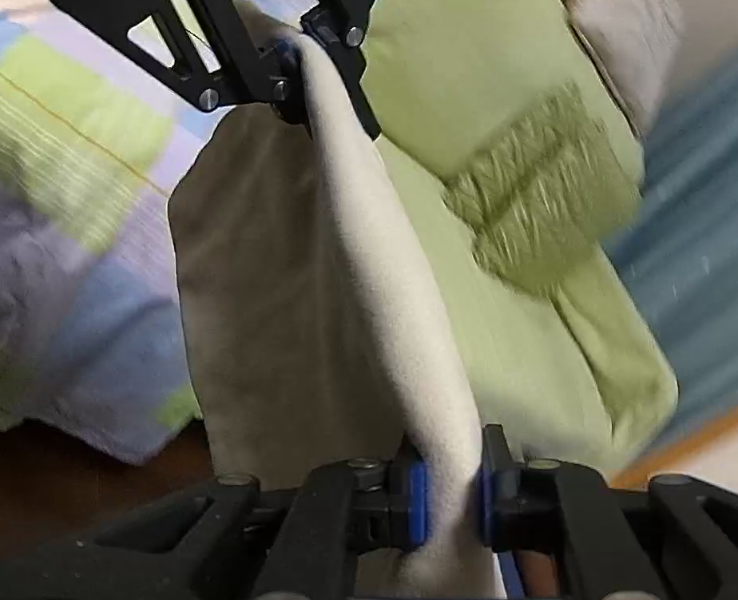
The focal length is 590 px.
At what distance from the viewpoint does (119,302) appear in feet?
1.662

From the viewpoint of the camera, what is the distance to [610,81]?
1.236 meters

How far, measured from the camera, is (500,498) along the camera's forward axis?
9.3 cm

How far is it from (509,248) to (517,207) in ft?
0.280

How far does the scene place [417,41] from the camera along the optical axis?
101.4cm

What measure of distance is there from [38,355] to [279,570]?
52.1 cm

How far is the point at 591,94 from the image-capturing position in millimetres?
1192

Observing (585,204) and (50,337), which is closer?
(50,337)

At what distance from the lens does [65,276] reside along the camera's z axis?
470 millimetres

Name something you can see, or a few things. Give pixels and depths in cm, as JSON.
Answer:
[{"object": "light green blanket", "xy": [471, 43], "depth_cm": 104.0}]

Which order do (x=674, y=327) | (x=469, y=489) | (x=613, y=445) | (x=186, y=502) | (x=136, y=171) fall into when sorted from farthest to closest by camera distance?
(x=674, y=327) > (x=613, y=445) > (x=136, y=171) > (x=469, y=489) > (x=186, y=502)

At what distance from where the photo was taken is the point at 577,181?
3.633ft

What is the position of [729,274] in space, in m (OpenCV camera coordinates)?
(0.930, -0.065, 1.340)

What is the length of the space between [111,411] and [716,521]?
60.9cm

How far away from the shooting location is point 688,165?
1.412 meters

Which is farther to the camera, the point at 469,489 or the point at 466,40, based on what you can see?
the point at 466,40

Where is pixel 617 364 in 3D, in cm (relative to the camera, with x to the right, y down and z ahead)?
(57.4, 15.3, 129.2)

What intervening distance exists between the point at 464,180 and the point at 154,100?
0.800 meters
